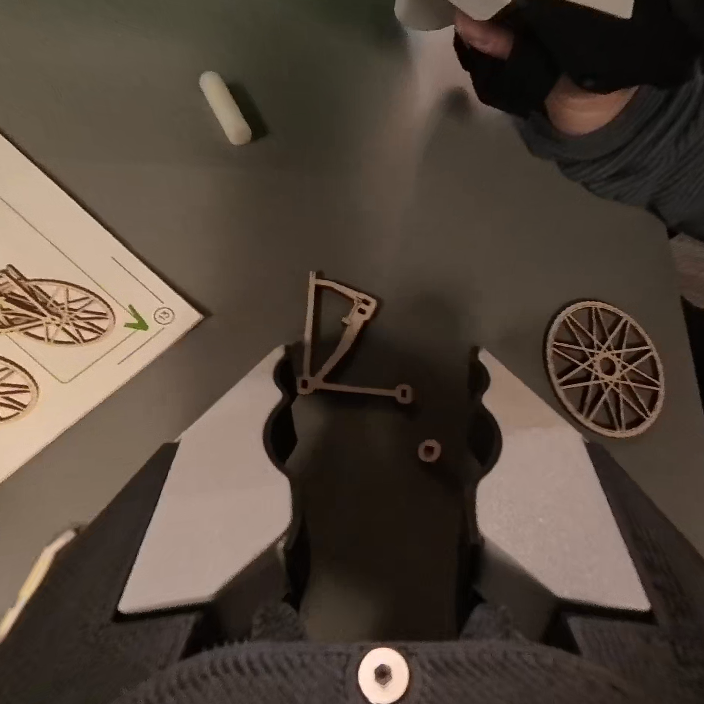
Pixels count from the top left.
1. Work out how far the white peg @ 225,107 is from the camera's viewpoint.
18.0 cm.
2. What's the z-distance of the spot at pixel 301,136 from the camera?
19.4 cm.
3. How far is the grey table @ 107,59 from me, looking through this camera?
18.5 cm.
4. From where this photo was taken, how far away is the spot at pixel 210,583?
6.3 cm.
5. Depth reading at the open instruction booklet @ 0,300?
14.3 cm.
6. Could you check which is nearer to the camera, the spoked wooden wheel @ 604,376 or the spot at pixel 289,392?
The spot at pixel 289,392.
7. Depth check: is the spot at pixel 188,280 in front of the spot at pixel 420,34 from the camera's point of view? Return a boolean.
True
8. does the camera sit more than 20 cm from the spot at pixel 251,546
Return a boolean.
False
